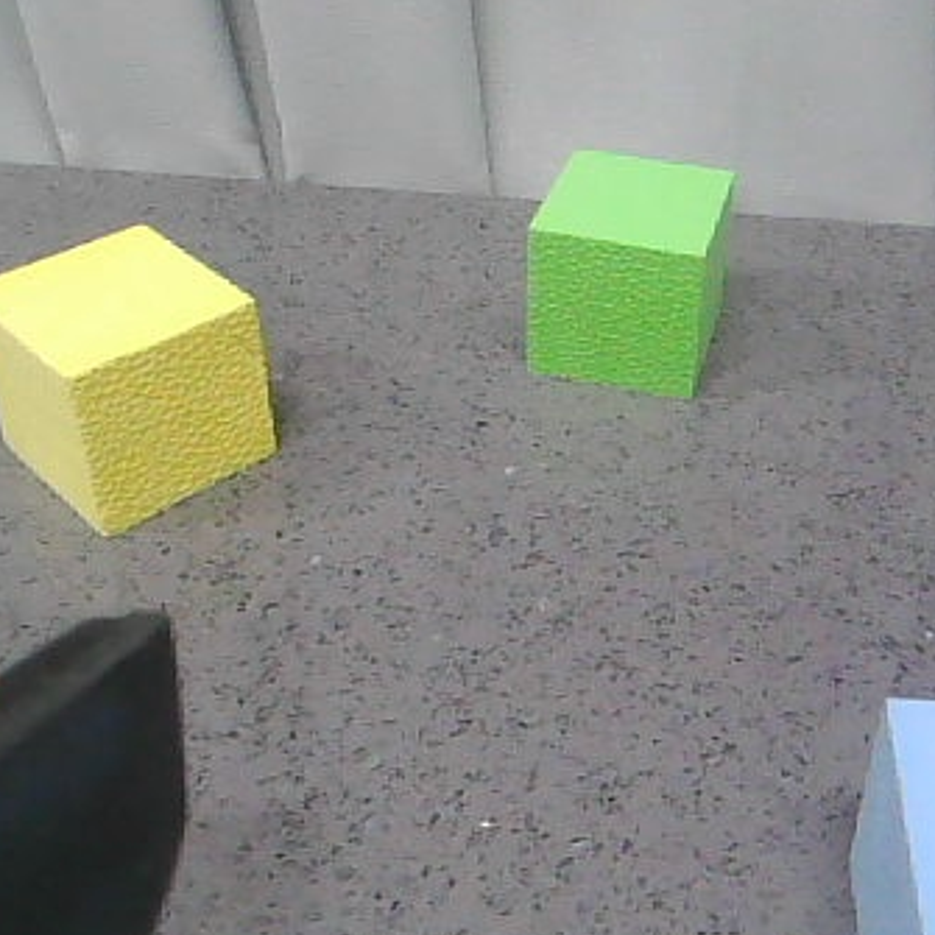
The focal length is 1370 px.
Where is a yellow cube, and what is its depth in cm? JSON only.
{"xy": [121, 350], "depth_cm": 38.8}
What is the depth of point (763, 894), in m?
0.327
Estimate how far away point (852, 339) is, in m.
0.519
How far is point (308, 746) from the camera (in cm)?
35.5
